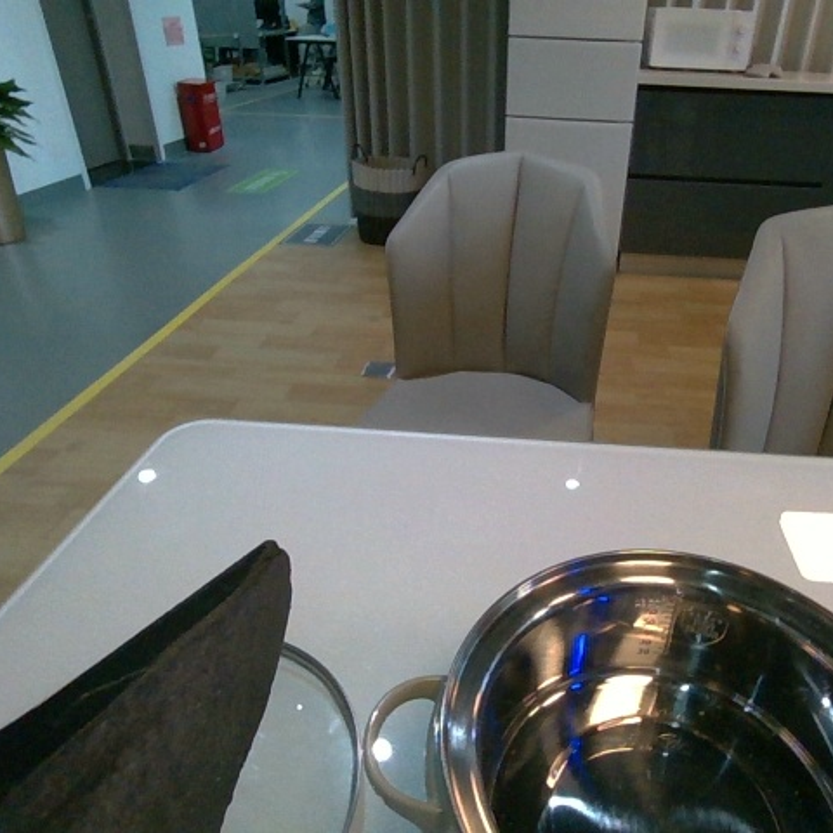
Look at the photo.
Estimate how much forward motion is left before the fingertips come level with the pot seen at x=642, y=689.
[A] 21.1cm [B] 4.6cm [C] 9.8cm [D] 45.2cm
[A]
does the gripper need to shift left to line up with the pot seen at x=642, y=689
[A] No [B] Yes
[A]
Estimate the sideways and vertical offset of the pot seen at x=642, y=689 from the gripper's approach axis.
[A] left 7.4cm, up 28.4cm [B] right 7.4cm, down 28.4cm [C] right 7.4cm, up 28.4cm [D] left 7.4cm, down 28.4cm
[B]
